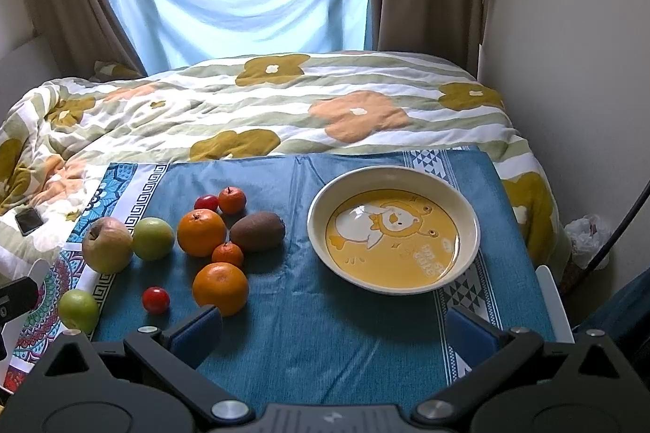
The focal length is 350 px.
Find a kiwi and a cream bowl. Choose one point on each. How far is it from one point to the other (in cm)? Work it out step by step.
Kiwi: at (260, 230), depth: about 39.9 cm
Cream bowl: at (351, 183), depth: about 46.0 cm
Gap in the image plane: about 12.4 cm
Depth gap = 46.0 - 39.9 = 6.1 cm
Distance = sqrt(gap in the image plane^2 + depth gap^2) = sqrt(12.4^2 + 6.1^2) = 13.8 cm
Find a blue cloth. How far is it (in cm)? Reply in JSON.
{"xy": [192, 4], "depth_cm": 137.0}
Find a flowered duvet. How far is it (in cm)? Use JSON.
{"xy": [57, 141], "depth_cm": 93.1}
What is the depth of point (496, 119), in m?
0.91
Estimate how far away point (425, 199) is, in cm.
46.1
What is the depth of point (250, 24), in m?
1.48
